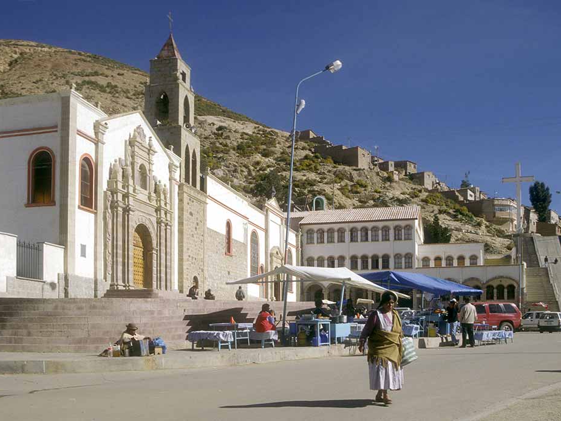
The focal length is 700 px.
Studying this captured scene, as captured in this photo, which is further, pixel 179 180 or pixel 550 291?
pixel 550 291

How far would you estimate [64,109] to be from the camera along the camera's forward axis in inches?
997

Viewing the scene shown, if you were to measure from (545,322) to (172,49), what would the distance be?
84.0 feet

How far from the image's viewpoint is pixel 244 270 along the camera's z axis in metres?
44.3

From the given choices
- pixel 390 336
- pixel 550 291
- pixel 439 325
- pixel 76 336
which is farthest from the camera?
pixel 550 291

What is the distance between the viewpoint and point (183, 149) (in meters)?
37.6

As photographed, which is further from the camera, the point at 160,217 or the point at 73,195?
the point at 160,217

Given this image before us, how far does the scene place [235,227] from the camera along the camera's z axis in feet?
142

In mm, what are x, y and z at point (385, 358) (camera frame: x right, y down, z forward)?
(1336, 1890, 8891)

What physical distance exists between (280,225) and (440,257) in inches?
680

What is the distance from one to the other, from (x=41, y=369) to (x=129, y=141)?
706 inches

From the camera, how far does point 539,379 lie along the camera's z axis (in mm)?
11820

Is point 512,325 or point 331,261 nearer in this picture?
point 512,325

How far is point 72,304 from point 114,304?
1080mm

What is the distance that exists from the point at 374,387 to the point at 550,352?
1206 centimetres

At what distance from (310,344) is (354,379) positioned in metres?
7.02

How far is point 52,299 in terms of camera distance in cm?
1837

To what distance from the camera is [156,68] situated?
3800 centimetres

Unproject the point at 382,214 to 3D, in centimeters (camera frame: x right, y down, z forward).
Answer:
(917, 33, 6284)

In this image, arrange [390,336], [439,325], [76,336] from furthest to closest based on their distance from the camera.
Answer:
1. [439,325]
2. [76,336]
3. [390,336]

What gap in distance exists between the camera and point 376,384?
8852 millimetres

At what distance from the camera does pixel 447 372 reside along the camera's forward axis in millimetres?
13070

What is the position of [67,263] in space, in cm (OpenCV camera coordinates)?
(-750, 188, 2448)
